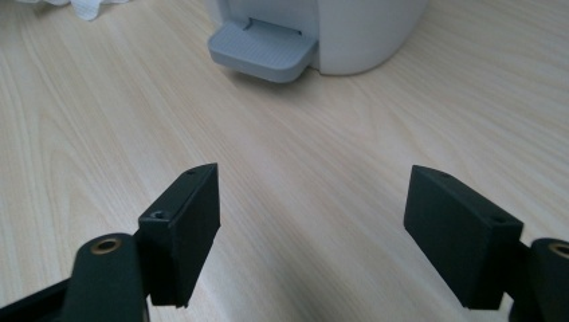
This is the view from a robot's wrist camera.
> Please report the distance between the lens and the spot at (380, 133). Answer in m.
The spot at (380, 133) sits about 0.182 m away.
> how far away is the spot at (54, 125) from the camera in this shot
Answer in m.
Looks like 0.205 m.
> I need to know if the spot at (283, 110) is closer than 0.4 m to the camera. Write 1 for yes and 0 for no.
1
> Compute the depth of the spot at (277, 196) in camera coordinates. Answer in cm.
Maybe 16.4 cm.
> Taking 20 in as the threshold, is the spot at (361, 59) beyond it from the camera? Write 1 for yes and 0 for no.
0
